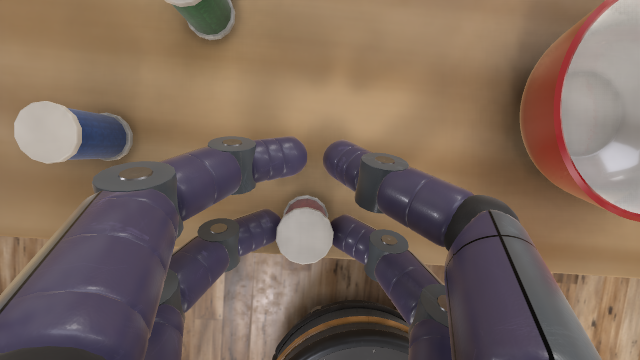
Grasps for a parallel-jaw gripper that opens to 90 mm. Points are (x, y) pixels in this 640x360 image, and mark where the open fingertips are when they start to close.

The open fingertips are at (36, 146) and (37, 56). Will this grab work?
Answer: No

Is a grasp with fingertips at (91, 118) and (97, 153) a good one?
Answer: No

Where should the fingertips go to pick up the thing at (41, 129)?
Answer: [[92, 91], [93, 179]]

